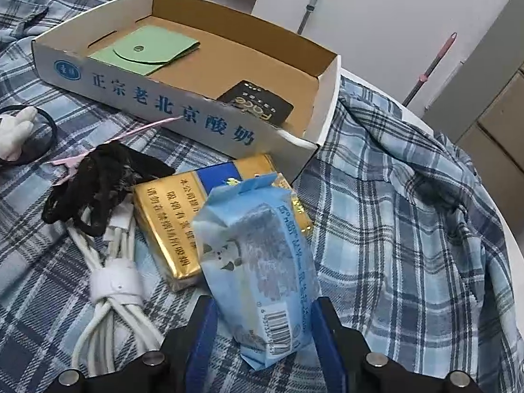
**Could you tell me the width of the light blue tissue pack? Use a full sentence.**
The real-world width of the light blue tissue pack is close to 1.7 in.

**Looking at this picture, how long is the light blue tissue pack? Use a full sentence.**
From one end to the other, the light blue tissue pack is roughly 2.8 in.

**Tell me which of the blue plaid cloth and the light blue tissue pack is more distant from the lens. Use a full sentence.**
Looking at the blue plaid cloth and the light blue tissue pack, the one further back is the blue plaid cloth.

